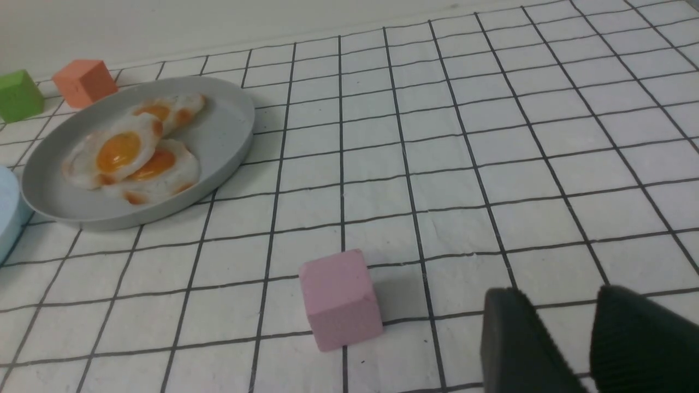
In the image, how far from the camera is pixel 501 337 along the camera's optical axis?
0.092m

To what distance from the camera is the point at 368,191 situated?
34.8 cm

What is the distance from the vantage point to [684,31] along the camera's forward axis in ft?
1.431

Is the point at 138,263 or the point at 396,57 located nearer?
the point at 138,263

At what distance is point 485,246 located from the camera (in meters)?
0.298

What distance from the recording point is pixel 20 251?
354 mm

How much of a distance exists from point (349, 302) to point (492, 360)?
15.5 centimetres

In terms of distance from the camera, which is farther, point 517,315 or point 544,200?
point 544,200

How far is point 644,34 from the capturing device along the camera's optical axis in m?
0.443

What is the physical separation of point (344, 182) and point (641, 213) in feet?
0.628

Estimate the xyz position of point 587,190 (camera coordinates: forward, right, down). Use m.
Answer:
(0.318, 0.145, -0.010)

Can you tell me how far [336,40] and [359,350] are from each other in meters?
0.365

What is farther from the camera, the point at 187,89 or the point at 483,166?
the point at 187,89

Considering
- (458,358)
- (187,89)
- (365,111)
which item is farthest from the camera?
(187,89)

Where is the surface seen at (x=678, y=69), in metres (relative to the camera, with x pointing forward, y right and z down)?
(0.397, 0.254, -0.109)

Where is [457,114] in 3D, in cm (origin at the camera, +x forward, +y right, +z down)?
(39.7, 7.8, -7.3)

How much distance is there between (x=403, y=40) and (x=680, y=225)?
1.021 ft

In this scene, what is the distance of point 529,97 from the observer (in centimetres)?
39.9

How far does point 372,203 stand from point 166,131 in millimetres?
204

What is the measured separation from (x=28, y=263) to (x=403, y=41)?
377 mm

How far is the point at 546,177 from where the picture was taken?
0.332 m

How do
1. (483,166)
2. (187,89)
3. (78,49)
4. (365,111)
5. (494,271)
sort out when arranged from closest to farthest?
(494,271) < (483,166) < (365,111) < (187,89) < (78,49)

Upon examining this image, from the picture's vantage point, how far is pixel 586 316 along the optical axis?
256mm
